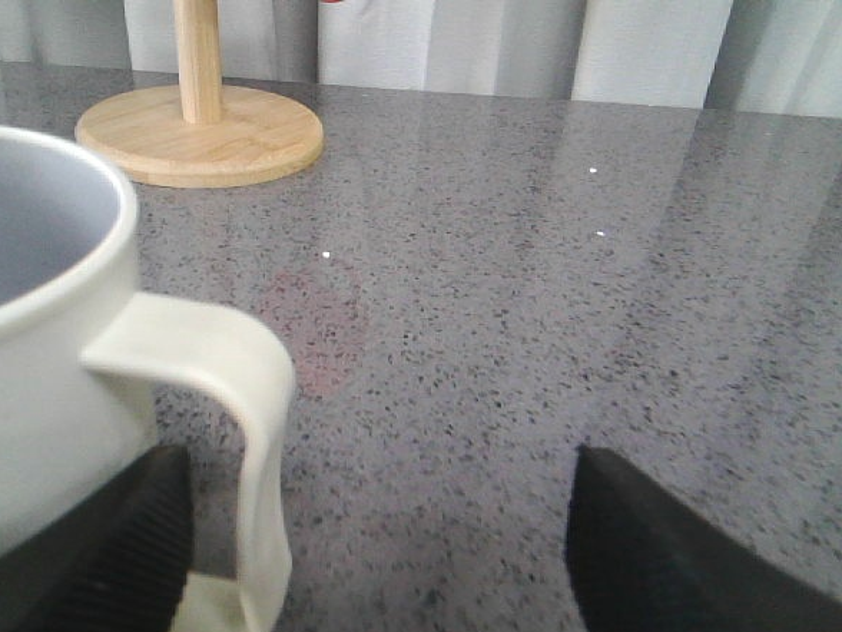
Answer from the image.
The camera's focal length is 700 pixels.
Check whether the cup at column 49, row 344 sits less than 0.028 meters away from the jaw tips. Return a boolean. False
